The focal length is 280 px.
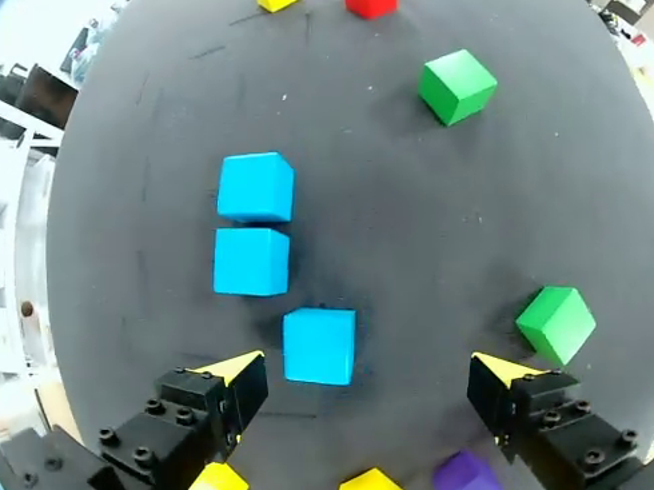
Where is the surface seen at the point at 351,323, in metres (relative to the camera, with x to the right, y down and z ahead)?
(0.010, 0.035, 0.120)

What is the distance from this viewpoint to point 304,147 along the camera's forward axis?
15.8 cm

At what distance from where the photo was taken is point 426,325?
0.137m

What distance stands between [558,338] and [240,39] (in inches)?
11.66

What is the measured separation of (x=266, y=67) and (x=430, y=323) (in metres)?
0.199

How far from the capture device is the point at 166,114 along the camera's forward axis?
0.599 ft

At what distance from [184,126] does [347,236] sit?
14.8 centimetres

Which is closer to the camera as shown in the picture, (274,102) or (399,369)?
(399,369)

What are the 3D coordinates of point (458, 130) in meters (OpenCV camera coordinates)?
(0.075, -0.069, 0.143)

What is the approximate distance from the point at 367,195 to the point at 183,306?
13.3 centimetres

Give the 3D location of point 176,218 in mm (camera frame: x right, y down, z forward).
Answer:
(-101, -18, 169)

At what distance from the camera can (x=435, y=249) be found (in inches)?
5.51

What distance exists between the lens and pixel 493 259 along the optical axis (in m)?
0.134

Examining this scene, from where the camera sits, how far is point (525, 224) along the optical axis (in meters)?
0.132

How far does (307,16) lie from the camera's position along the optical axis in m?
0.171

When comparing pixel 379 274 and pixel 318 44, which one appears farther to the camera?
pixel 318 44

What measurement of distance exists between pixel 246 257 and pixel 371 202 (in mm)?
71

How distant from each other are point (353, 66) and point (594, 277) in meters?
0.213

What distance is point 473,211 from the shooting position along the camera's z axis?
138 mm

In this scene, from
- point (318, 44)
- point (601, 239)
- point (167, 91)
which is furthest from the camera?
point (167, 91)

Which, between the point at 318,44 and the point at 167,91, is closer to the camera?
the point at 318,44

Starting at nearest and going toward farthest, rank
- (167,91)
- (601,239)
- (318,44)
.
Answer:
(601,239), (318,44), (167,91)

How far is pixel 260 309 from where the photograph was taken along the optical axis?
153 millimetres
